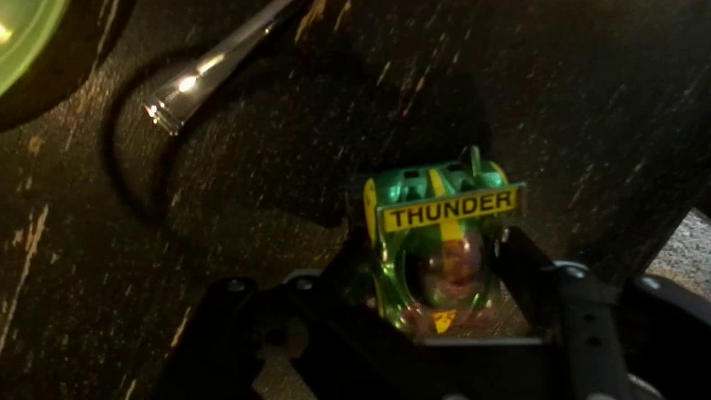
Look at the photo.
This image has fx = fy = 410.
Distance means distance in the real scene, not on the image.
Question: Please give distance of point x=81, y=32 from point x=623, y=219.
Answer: 0.245m

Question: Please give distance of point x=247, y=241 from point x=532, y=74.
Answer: 0.142m

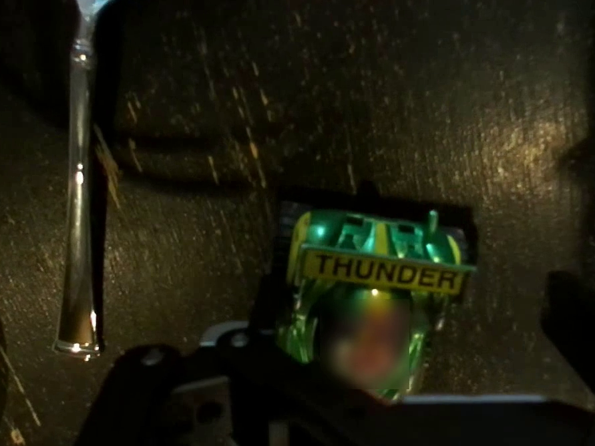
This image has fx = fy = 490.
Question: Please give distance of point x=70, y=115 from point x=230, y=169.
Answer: 0.057m

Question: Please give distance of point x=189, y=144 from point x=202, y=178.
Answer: 0.013m

